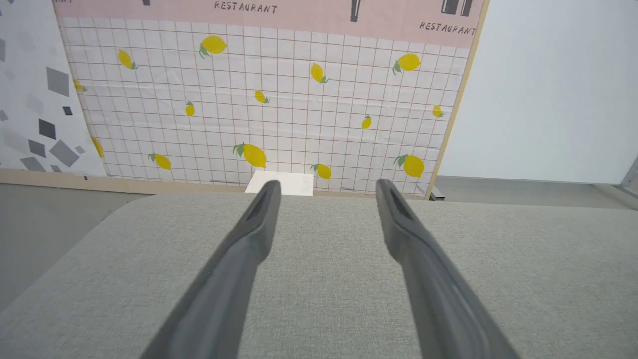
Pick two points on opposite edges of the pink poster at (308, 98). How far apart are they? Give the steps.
Real size ≈ 125.9 cm
Opposite edges: (79, 98), (455, 98)
Apparent size = 455 − 79 = 376 px
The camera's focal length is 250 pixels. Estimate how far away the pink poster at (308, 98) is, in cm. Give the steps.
Depth = focal length × real size / apparent size = 250 × 125.9 / 376 = 83.7 cm
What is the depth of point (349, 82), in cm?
78.9
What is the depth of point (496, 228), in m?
0.362
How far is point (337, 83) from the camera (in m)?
0.790
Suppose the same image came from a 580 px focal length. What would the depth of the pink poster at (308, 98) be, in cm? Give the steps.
Depth = focal length × real size / apparent size = 580 × 125.9 / 376 = 194.2 cm
